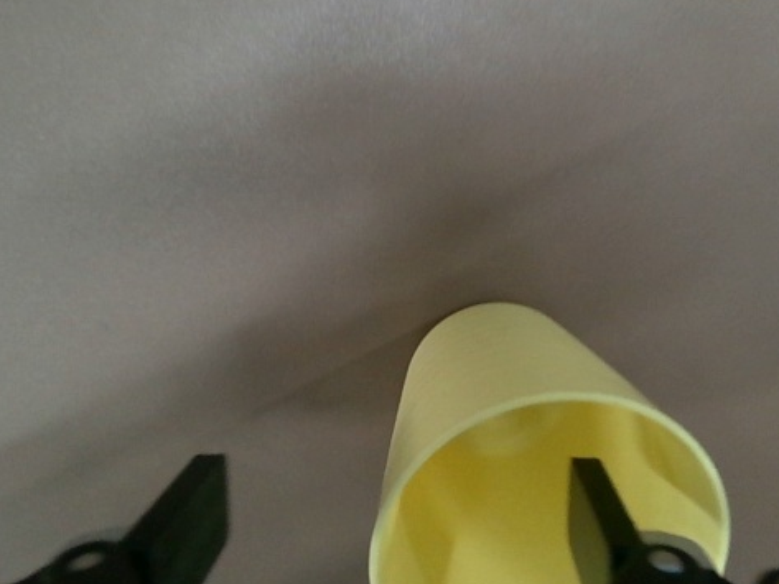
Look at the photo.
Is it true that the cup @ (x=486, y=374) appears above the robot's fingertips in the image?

Yes

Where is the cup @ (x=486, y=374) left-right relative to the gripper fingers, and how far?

Right 2.1 cm

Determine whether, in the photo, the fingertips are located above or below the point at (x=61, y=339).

Below

